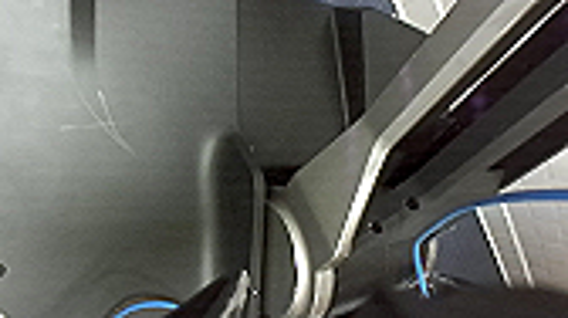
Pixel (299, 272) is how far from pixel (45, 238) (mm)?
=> 183mm
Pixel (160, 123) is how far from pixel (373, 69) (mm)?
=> 293mm
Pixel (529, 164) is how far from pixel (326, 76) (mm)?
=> 259mm
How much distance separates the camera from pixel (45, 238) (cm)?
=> 21.1cm
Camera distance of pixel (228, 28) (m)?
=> 0.297m
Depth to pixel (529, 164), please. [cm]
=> 21.6cm
